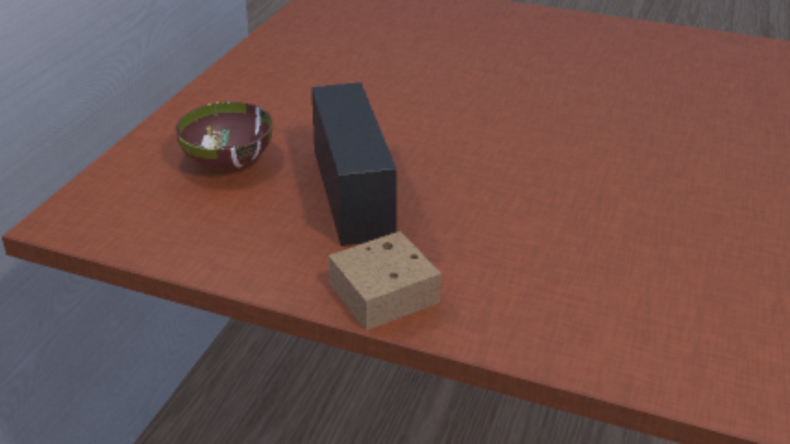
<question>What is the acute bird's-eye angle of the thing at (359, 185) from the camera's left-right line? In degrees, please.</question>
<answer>78°</answer>
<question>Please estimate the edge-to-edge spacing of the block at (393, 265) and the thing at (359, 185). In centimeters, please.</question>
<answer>3.5 cm</answer>
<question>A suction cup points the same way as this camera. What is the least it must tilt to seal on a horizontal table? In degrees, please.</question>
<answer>54°</answer>
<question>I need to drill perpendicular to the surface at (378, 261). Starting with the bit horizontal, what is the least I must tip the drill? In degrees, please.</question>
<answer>90°</answer>
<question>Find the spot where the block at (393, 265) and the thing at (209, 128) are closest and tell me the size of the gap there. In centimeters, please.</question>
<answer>22.3 cm</answer>
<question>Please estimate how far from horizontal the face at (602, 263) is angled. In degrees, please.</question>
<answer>0°</answer>
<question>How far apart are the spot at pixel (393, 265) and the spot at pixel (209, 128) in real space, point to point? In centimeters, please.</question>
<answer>38.3 cm</answer>
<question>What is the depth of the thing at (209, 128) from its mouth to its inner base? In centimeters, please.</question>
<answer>4.8 cm</answer>
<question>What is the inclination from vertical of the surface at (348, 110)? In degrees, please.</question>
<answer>90°</answer>
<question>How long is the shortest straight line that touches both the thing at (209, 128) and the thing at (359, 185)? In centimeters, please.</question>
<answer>5.0 cm</answer>
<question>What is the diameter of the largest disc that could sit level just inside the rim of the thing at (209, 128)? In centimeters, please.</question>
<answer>11.6 cm</answer>
